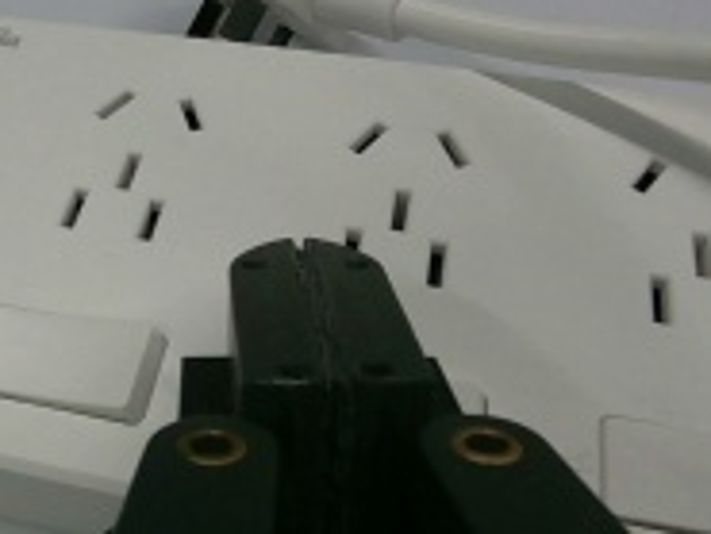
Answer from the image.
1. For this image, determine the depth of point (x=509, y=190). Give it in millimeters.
135 millimeters or so.
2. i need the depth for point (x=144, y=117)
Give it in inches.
5.5 inches, roughly.
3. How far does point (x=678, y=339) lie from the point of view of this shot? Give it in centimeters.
The camera is 12.2 centimeters from point (x=678, y=339).
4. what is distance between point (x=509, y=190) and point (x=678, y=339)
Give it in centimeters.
I get 3.2 centimeters.
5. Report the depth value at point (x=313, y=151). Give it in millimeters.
Its depth is about 137 millimeters.
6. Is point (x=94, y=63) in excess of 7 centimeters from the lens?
Yep
